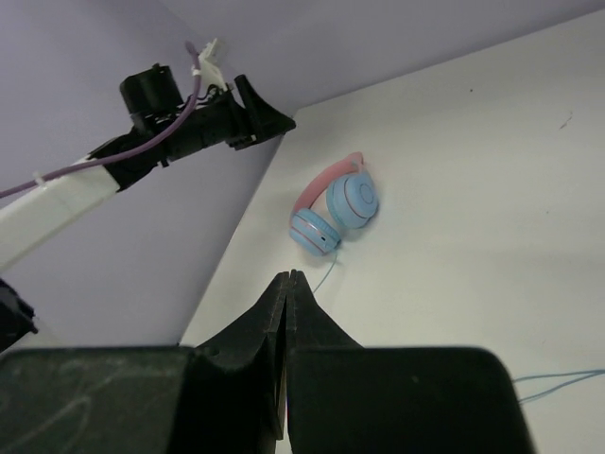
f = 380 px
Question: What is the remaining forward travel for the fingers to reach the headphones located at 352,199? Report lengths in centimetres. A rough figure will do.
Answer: Estimated 31 cm.

